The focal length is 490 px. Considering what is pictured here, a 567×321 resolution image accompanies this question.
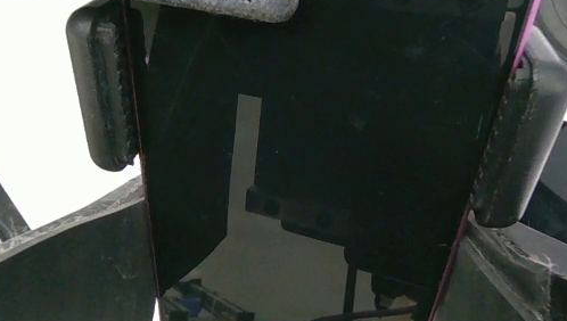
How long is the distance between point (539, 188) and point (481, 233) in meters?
0.221

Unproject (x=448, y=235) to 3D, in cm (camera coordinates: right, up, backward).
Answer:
(3.3, -1.5, -9.8)

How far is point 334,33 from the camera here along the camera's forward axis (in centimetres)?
8.0

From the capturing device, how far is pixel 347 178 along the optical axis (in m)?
0.095

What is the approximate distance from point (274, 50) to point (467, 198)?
0.151 ft

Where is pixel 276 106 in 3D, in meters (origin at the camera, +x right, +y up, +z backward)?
(-0.001, 0.010, -0.089)

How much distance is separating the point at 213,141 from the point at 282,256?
0.031m

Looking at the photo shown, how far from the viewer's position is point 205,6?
74 mm

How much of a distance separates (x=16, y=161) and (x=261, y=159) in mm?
307

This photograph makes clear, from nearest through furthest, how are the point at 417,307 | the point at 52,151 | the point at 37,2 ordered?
the point at 417,307 → the point at 52,151 → the point at 37,2

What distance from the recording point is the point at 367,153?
9.1 centimetres

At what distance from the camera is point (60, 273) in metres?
0.082

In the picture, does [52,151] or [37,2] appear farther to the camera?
[37,2]

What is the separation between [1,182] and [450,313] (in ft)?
1.069

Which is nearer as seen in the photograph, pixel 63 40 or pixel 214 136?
pixel 214 136

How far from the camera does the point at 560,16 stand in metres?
0.302

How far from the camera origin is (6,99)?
1.173 feet

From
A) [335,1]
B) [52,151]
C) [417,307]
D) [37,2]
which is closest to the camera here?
[335,1]

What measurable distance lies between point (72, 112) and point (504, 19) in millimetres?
330

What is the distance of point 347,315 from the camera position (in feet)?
0.377

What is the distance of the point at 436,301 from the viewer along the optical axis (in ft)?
0.361

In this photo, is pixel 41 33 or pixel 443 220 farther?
pixel 41 33

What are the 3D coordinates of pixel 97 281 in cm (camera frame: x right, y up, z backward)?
(-3.5, -2.3, -9.6)
